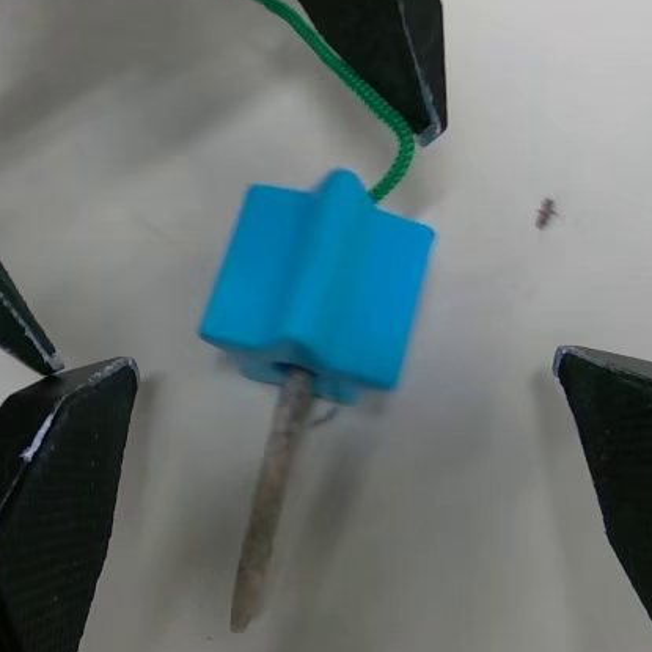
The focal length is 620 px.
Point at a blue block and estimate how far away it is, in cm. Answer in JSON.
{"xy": [322, 275], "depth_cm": 9.1}
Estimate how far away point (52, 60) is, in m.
0.140
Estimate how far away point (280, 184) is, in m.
0.127
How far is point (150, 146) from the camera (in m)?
0.132
